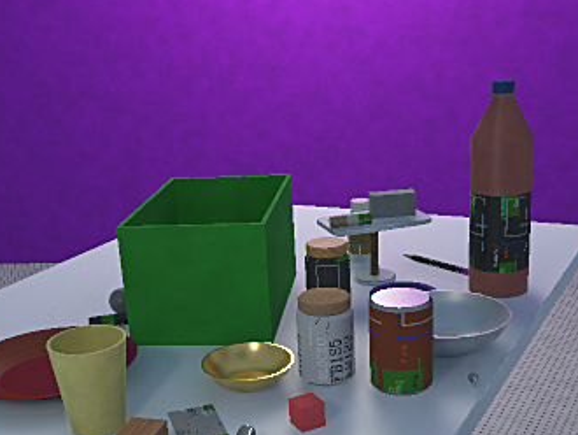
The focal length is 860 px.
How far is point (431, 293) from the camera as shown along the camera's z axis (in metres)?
1.186

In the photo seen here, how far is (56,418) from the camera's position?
97.7cm

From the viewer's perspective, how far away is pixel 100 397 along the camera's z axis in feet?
2.974

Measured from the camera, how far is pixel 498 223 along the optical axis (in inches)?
49.22

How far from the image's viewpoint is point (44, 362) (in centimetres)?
112.7

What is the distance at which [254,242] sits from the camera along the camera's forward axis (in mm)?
1118

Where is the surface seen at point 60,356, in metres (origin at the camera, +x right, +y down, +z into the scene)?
(-0.242, 0.147, 0.889)

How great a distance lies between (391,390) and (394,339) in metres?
0.065

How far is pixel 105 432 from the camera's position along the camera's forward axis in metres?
0.923

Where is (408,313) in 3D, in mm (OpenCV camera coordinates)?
(134, 107, 959)

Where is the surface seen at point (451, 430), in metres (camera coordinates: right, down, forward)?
(0.173, 0.227, 0.905)

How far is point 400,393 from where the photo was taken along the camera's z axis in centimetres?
98.4

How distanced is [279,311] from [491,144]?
379mm

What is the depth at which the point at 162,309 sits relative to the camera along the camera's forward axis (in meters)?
1.158
